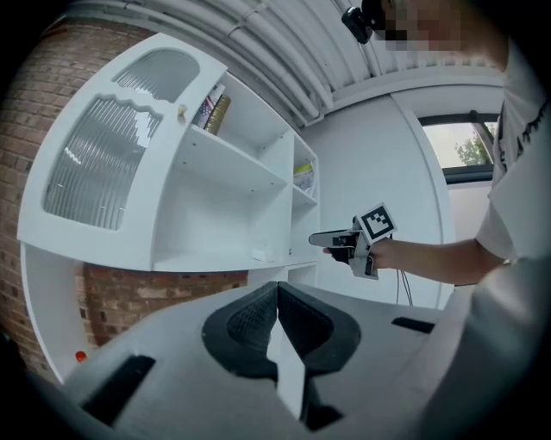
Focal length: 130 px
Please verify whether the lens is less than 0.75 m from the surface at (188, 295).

Yep.

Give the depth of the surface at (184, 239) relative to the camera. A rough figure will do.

0.42 m.

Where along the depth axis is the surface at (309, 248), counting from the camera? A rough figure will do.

0.70 m.

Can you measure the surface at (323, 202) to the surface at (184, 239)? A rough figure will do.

1.00 m.

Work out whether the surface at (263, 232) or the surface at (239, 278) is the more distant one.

The surface at (239, 278).

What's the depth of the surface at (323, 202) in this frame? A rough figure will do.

1.06 m.

